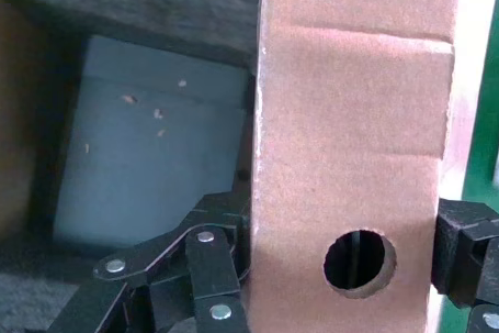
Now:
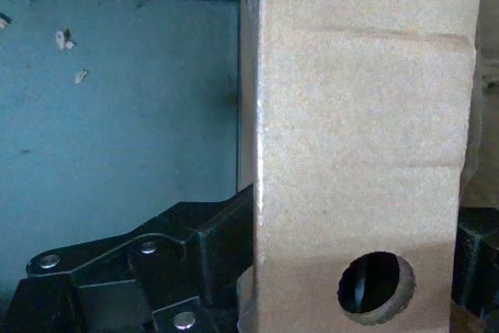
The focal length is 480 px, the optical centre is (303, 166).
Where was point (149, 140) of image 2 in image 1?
[187, 170]
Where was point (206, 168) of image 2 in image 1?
[213, 191]
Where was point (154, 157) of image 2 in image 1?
[187, 180]
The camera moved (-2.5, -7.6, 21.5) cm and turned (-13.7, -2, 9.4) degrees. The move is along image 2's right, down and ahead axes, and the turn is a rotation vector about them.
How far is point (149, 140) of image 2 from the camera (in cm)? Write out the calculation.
In image 1: (187, 170)
Lens distortion: small
Without the rotation = (187, 170) rotated by (13.7, 2, -9.4) degrees = (195, 72)
Shift in y = 72 - 140 = -68 px
Pixels from centre = 72 - 166 = -94 px
Depth = (focal length × move down - pixels from centre × move ahead) / shift = (480 × (-7.6) - (-94) × 21.5) / (-68) = (-3648 - (-2021)) / (-68) = -1627 / (-68) = 23.9 cm
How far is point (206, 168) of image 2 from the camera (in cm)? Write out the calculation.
In image 1: (213, 191)
Lens distortion: small
Without the rotation = (213, 191) rotated by (13.7, 2, -9.4) degrees = (225, 89)
Shift in y = 89 - 168 = -79 px
Pixels from centre = 89 - 166 = -77 px
Depth = (focal length × move down - pixels from centre × move ahead) / shift = (480 × (-7.6) - (-77) × 21.5) / (-79) = (-3648 - (-1655.5)) / (-79) = -1992.5 / (-79) = 25.2 cm
